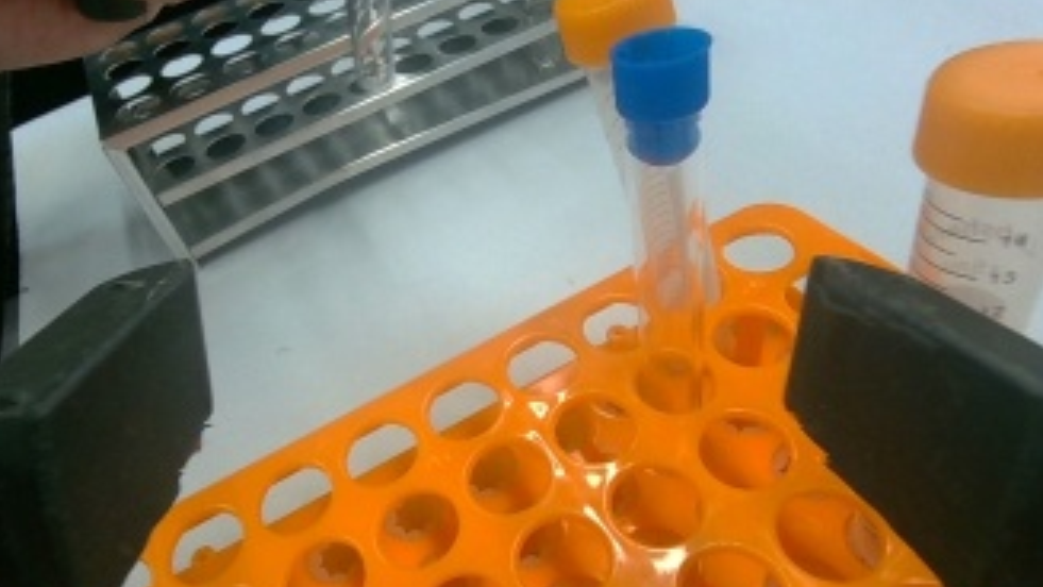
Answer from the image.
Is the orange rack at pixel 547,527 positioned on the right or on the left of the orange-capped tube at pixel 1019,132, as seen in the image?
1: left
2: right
1
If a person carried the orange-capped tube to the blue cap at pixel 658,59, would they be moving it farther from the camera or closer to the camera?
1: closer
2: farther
2
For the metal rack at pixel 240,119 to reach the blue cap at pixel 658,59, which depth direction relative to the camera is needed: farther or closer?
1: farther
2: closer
2
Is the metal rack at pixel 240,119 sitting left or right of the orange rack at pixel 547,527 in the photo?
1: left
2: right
1
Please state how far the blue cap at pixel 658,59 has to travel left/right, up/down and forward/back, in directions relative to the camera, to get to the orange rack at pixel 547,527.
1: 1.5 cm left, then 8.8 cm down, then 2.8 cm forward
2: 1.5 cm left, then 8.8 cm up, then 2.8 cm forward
1
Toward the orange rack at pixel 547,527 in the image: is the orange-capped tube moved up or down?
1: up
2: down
2
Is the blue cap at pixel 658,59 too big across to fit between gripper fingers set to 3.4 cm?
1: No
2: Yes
1
